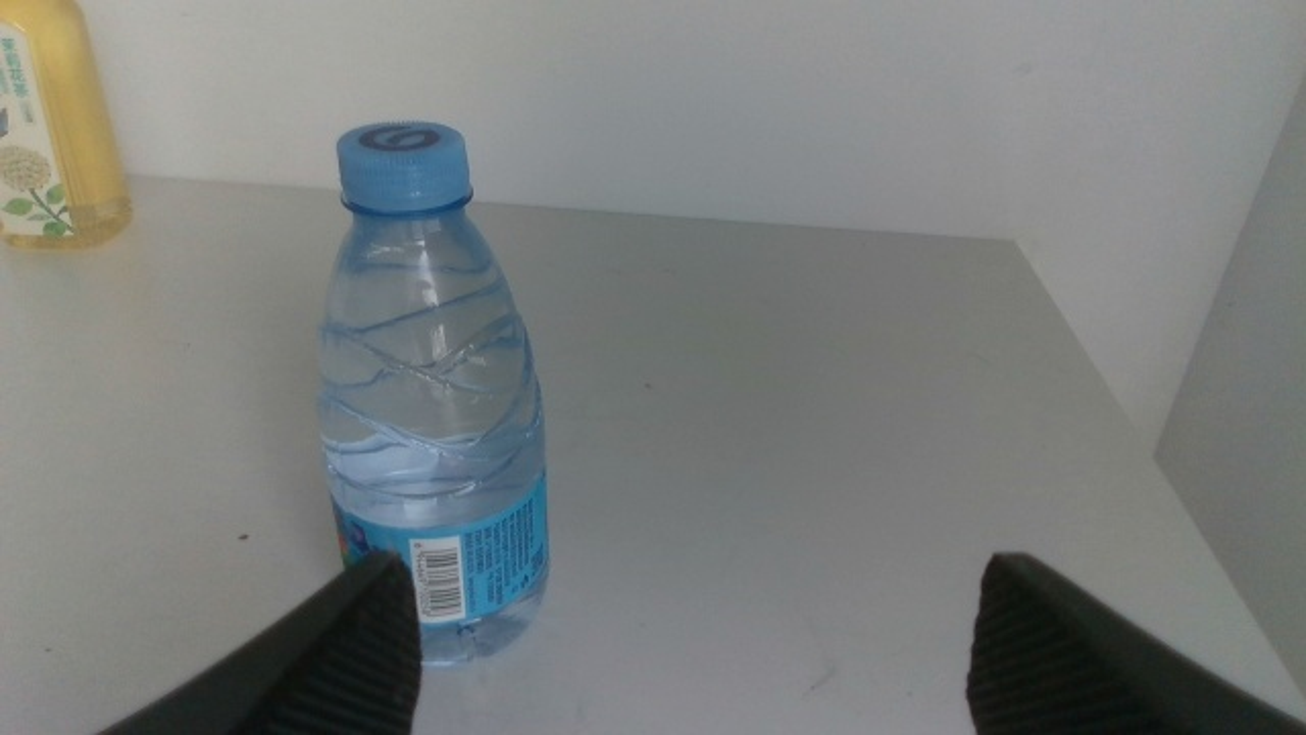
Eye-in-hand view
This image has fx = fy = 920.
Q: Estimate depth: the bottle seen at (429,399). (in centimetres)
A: 24.2 centimetres.
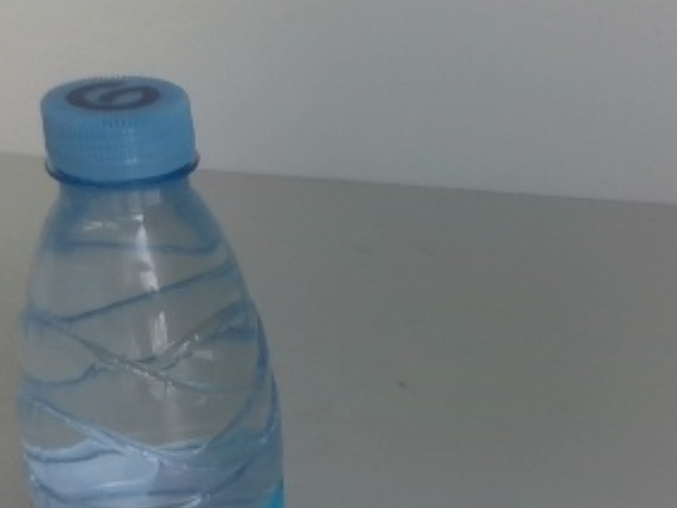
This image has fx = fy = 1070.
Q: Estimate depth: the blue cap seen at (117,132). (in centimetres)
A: 21.5 centimetres.
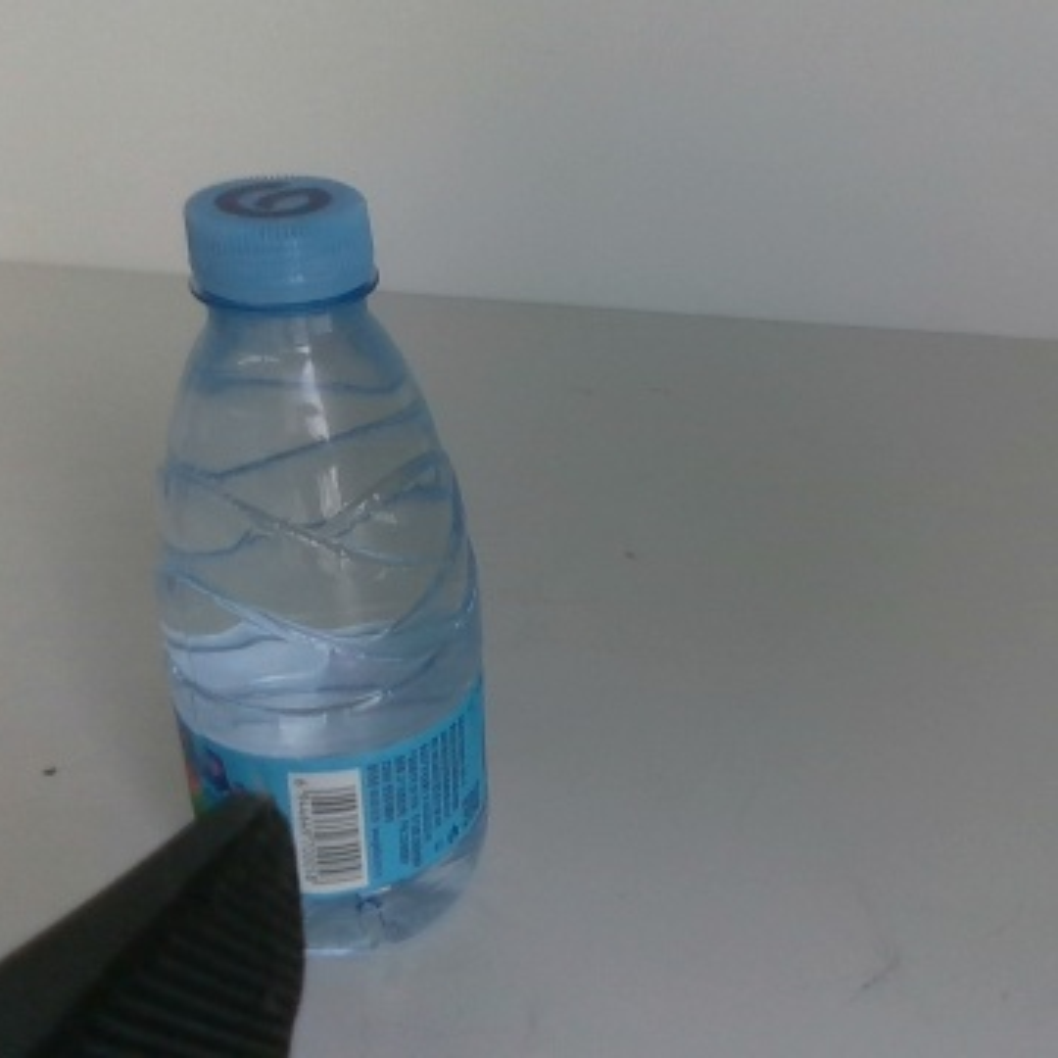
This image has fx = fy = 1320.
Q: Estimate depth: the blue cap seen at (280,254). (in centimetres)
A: 21.6 centimetres.
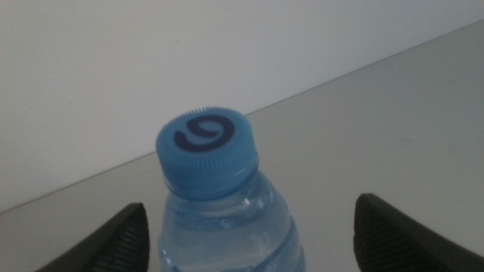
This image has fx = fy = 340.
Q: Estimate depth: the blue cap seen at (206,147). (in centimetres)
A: 36.2 centimetres.
